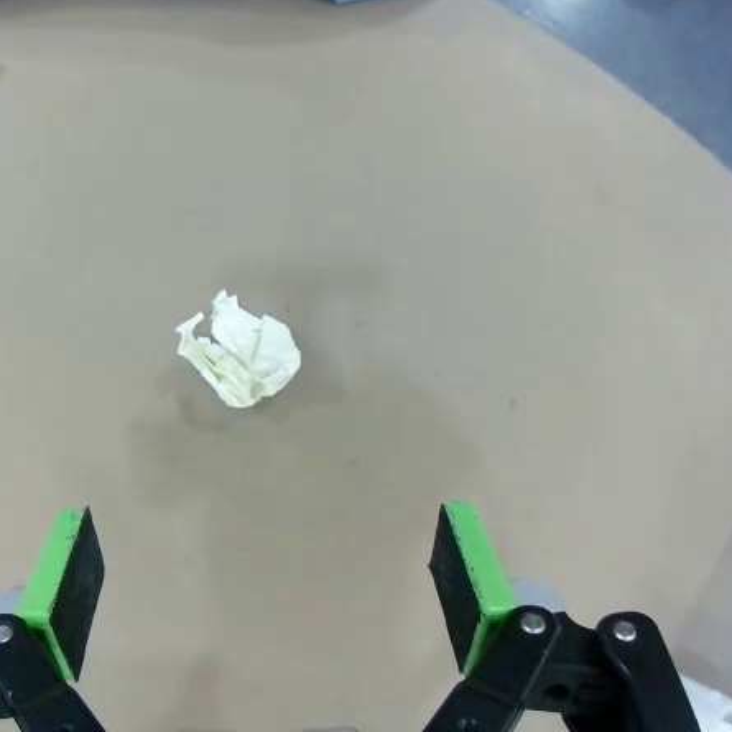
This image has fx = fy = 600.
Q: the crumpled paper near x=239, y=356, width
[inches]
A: ~1.9 inches
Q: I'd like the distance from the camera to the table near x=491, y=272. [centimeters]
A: ~29.8 centimeters
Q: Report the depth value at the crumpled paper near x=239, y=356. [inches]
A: ~11.1 inches
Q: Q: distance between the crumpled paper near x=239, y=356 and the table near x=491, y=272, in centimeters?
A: ~13.8 centimeters
